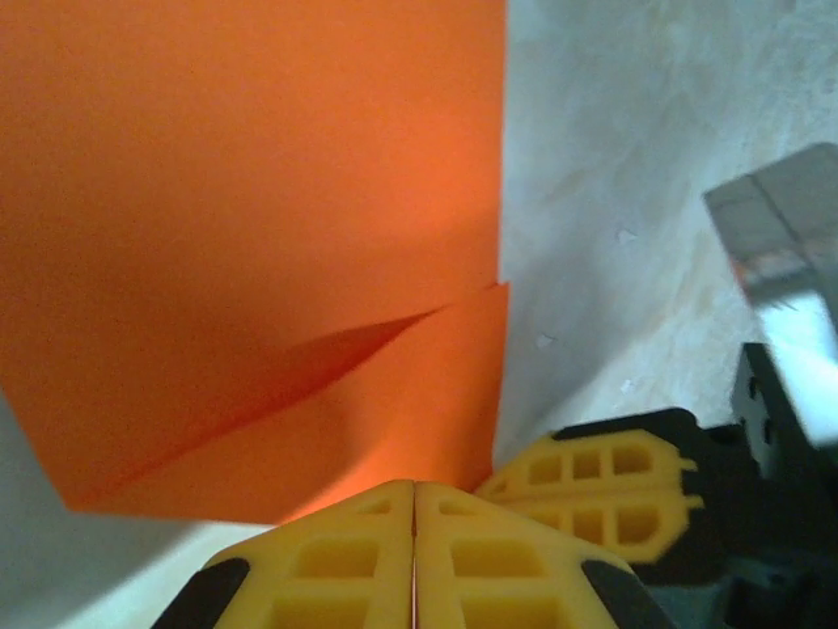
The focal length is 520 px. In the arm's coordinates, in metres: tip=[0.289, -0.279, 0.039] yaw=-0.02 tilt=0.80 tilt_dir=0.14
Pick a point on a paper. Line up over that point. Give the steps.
Paper: pixel (261, 197)
Where the gripper would land: (342, 459)
Error right in the picture ≈ -0.013 m
Error up in the picture ≈ 0.054 m
Picture right, in the arm's axes = (cos(yaw), sin(yaw)) = (cos(-0.02), sin(-0.02)) = (1.000, -0.020)
Picture up, in the arm's axes = (-sin(yaw), cos(yaw)) = (0.020, 1.000)
Move = error right · picture right + error up · picture up = -0.013 · (1.000, -0.020) + 0.054 · (0.020, 1.000) = (-0.012, 0.054) m
New position = tip + move = (0.289, -0.279) + (-0.012, 0.054) = (0.277, -0.225) m
Distance to move = √((-0.012)² + 0.054²) = 0.055 m
Lined up to begin with (within 0.02 m)? 0.055 ≥ 0.02, so no
